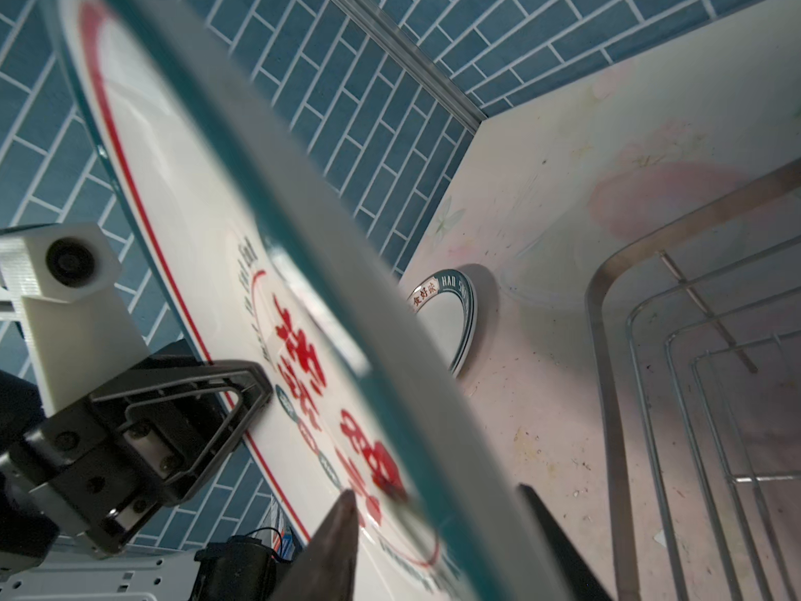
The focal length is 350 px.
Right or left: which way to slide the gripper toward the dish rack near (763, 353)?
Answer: right
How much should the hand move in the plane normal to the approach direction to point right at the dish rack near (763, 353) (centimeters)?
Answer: right: 19.6 centimetres; down: 2.6 centimetres
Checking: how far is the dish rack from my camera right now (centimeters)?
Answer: 20.2 centimetres
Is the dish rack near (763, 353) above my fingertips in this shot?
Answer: yes
